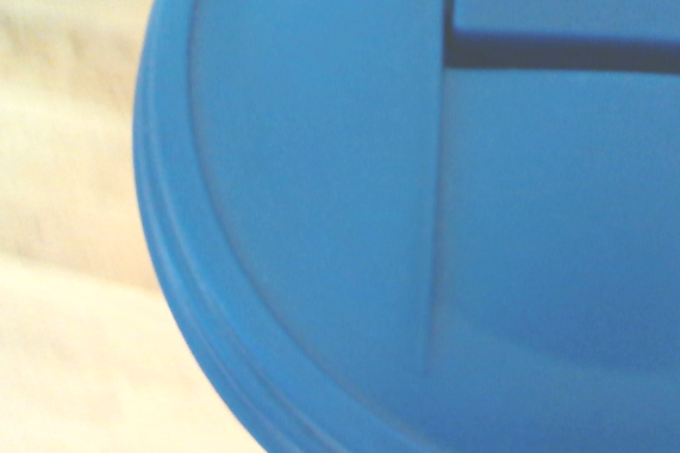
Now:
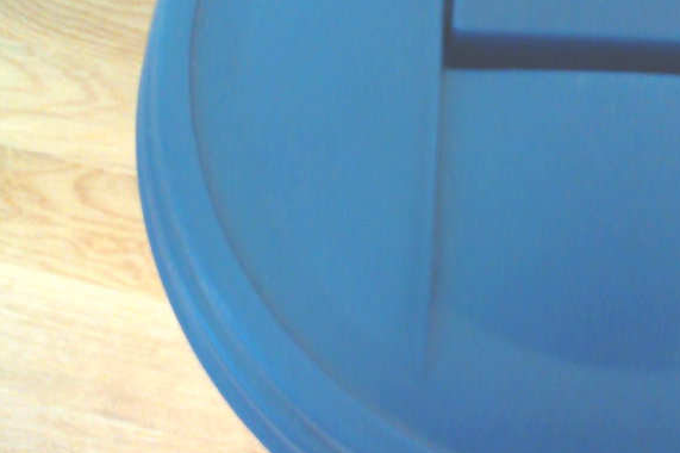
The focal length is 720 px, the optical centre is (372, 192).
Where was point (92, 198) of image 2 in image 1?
[83, 57]
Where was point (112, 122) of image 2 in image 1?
[97, 3]
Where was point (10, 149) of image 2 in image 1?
[18, 20]
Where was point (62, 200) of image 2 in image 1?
[60, 58]
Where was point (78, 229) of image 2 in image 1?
[72, 79]
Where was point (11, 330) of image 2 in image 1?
[23, 149]
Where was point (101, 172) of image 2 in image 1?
[90, 39]
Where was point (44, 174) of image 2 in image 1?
[45, 39]
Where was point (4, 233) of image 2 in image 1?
[15, 80]
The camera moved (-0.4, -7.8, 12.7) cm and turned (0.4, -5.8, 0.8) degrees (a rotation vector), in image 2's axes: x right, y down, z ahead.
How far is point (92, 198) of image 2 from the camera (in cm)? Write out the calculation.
Match in image 1: (83, 57)
Lens distortion: small
Without the rotation = (83, 57) rotated by (-0.4, 5.8, -0.8) degrees = (163, 70)
Parallax in y = 70 - 198 = -128 px
Pixels from centre = 70 - 192 = -122 px
Depth = (focal length * move down - pixels from centre * move ahead) / parallax = (720 * (-7.8) - (-122) * 12.7) / (-128) = (-5616 - (-1549.4)) / (-128) = -4066.6 / (-128) = 31.8 cm
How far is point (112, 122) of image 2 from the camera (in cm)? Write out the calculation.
Match in image 1: (97, 3)
Lens distortion: small
Without the rotation = (97, 3) rotated by (-0.4, 5.8, -0.8) degrees = (176, 18)
Parallax in y = 18 - 122 = -104 px
Pixels from centre = 18 - 192 = -174 px
Depth = (focal length * move down - pixels from centre * move ahead) / parallax = (720 * (-7.8) - (-174) * 12.7) / (-104) = (-5616 - (-2209.8)) / (-104) = -3406.2 / (-104) = 32.8 cm
